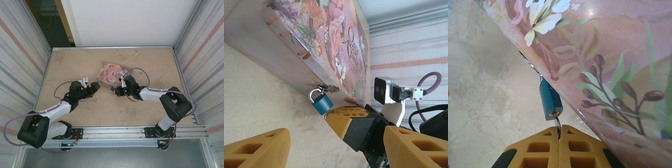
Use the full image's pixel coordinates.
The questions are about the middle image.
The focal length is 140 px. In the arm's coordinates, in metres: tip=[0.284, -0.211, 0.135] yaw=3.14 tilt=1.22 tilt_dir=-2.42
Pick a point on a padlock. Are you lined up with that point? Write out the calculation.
Padlock: at (322, 103)
Where the gripper would land if it went straight down: (235, 125)
Error right in the picture ≈ 0.080 m
Error up in the picture ≈ 0.026 m
Picture right, in the arm's axes = (cos(yaw), sin(yaw)) = (cos(3.14), sin(3.14)) = (-1.000, 0.002)
Picture up, in the arm's axes = (-sin(yaw), cos(yaw)) = (-0.002, -1.000)
Move = error right × picture right + error up × picture up = 0.080 × (-1.000, 0.002) + 0.026 × (-0.002, -1.000) = (-0.080, -0.026) m
New position = tip + move = (0.284, -0.211) + (-0.080, -0.026) = (0.204, -0.237) m
Length of the move = √((-0.080)² + (-0.026)²) = 0.084 m
Lined up (within 0.02 m)? 0.084 ≥ 0.02, so no
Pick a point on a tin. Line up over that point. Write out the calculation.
Tin: at (328, 31)
Where the gripper would land if it went straight down: (235, 125)
Error right in the picture ≈ 0.042 m
Error up in the picture ≈ 0.111 m
Picture right, in the arm's axes = (cos(yaw), sin(yaw)) = (cos(3.14), sin(3.14)) = (-1.000, 0.002)
Picture up, in the arm's axes = (-sin(yaw), cos(yaw)) = (-0.002, -1.000)
Move = error right × picture right + error up × picture up = 0.042 × (-1.000, 0.002) + 0.111 × (-0.002, -1.000) = (-0.042, -0.111) m
New position = tip + move = (0.284, -0.211) + (-0.042, -0.111) = (0.242, -0.322) m
Length of the move = √((-0.042)² + (-0.111)²) = 0.119 m
Lined up before the move (within 0.02 m)? 0.119 ≥ 0.02, so no
